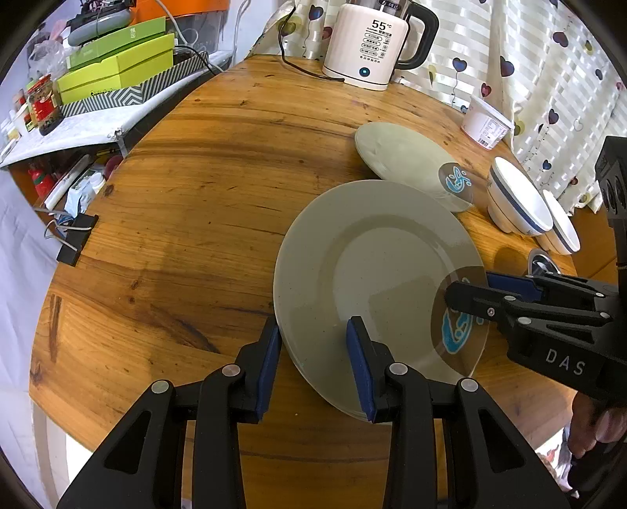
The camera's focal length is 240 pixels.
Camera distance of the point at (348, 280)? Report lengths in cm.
13.5 centimetres
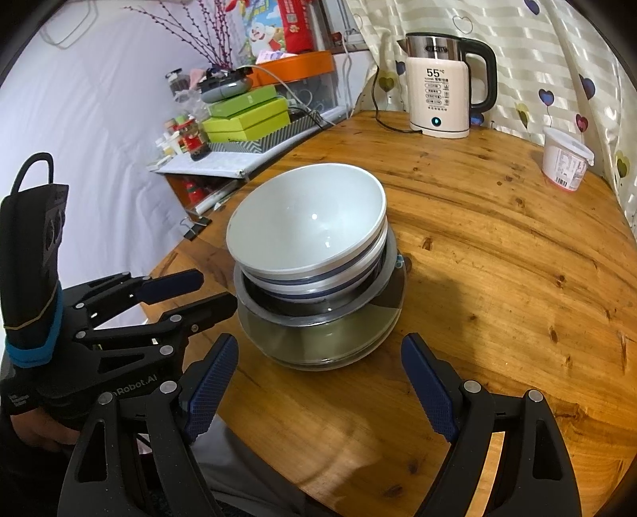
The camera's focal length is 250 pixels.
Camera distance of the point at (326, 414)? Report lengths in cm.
16.1 centimetres
